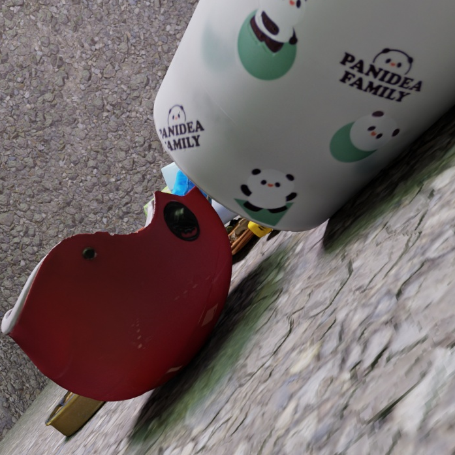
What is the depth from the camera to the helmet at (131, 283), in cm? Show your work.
Opposite edges: (45, 376), (213, 208)
Real size across the line of sight ≈ 22.5 cm
Size in pixels = √((213 − 45)² + (376 − 208)²) = 238 px
Focal length ≈ 600 px
Depth = focal length × real size ÷ size in pixels = 600 × 22.5 ÷ 238 = 56.7 cm
